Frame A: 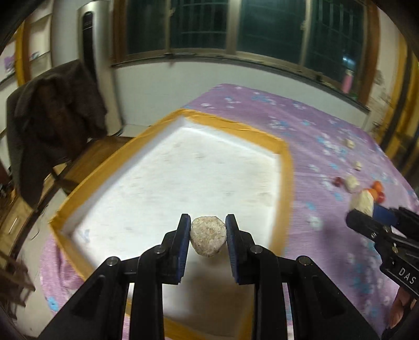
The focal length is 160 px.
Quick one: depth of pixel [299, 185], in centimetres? around 23.6cm
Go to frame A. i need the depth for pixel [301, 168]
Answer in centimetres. around 26.7cm
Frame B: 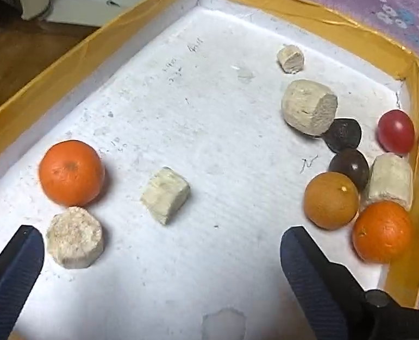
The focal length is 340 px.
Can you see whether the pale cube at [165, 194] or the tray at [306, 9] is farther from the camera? the tray
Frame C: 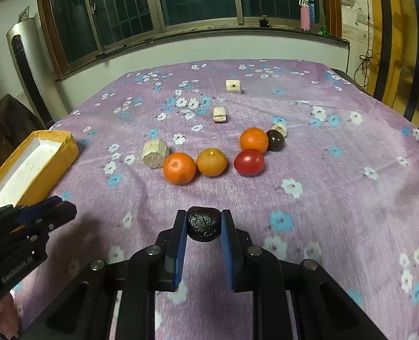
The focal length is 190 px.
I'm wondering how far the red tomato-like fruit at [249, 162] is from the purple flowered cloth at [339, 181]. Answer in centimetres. around 10.6cm
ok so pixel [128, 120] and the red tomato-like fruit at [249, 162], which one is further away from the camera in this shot pixel [128, 120]
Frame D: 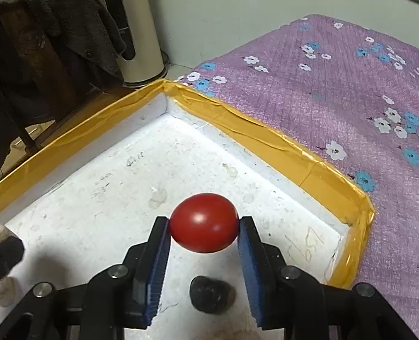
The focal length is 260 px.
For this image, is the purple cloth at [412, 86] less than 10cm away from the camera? no
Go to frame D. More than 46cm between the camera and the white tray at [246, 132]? no
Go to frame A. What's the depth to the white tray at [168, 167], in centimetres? around 23.4cm
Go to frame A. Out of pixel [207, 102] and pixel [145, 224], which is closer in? pixel [145, 224]
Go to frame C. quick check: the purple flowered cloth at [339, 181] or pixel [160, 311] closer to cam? pixel [160, 311]
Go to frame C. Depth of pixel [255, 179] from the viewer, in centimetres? around 18.5cm
